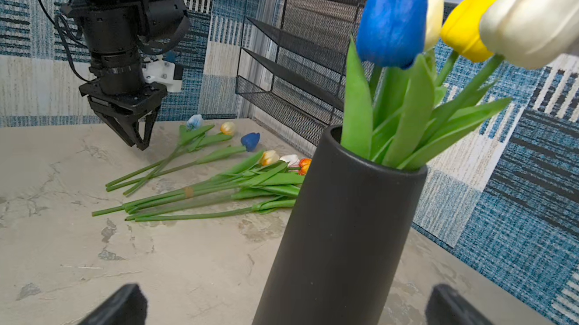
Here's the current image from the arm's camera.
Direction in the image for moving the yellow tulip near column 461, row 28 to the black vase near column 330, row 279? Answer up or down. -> down
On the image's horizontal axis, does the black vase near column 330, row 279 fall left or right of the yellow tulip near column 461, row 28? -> left
